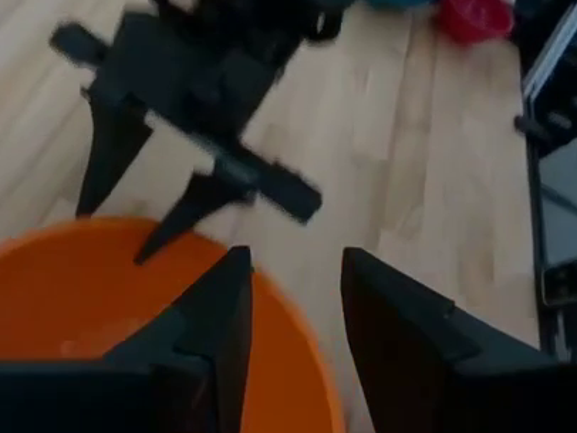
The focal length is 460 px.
Operator: How far past the fingertips, in the pointing direction, is the orange bowl seen at <54, 296> in millimetres?
Robot: About 136 millimeters.
Operator: how do i move the hand so it points straight at the orange bowl seen at <54, 296>, left/right and up/down
Report lengths in millimetres.
Robot: Left: 134 millimeters / down: 94 millimeters.
